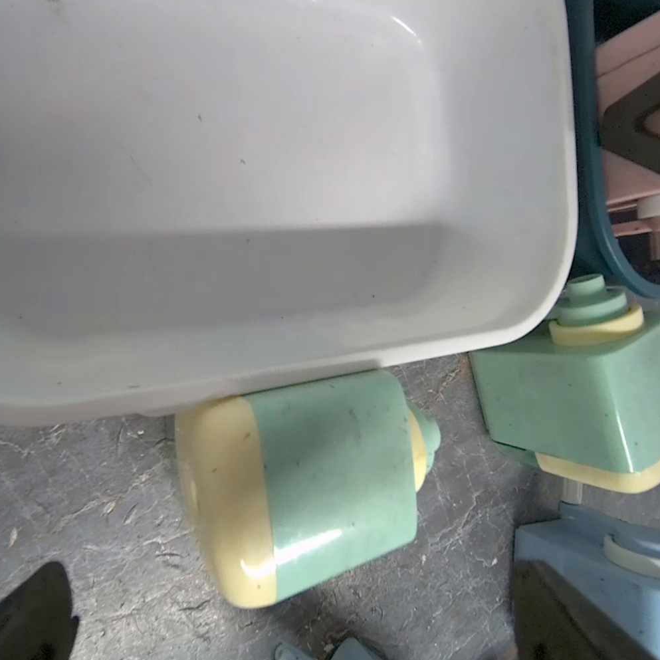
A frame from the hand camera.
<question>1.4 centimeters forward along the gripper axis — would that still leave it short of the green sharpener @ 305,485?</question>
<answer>Yes.</answer>
